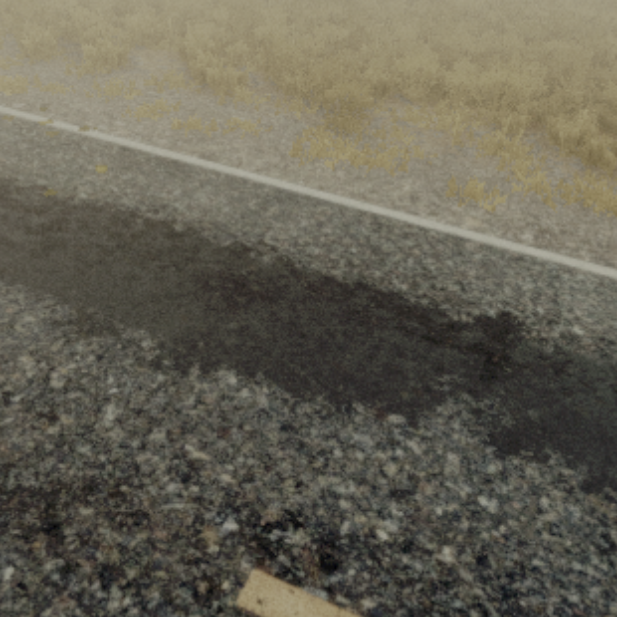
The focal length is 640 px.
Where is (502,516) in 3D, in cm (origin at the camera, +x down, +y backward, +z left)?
(102, -342, -98)

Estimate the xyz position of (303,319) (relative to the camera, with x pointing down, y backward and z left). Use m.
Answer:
(0.05, -4.49, 0.03)

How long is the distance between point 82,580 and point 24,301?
2.06 metres

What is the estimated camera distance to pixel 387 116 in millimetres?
8035

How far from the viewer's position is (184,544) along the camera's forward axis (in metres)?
3.18

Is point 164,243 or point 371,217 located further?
point 371,217

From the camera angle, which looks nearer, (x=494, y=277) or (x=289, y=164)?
(x=494, y=277)

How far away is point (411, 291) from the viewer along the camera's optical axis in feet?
15.9

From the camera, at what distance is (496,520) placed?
3398 mm

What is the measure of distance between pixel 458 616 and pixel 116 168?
4784mm

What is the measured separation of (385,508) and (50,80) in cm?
733

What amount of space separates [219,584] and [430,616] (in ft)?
3.07

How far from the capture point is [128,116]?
7.47 metres

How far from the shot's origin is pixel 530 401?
4.05 meters

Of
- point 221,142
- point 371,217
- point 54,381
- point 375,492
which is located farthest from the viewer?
point 221,142

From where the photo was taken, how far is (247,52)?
9.18 m

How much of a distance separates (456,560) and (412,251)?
2.68 meters

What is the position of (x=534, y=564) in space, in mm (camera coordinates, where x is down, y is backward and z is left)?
(1177, -3236, -1072)

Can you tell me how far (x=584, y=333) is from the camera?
15.2ft

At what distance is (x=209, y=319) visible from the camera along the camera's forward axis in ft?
14.4

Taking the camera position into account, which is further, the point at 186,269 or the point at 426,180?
the point at 426,180

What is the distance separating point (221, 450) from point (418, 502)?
41.9 inches

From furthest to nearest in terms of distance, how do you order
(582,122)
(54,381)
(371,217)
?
(582,122), (371,217), (54,381)
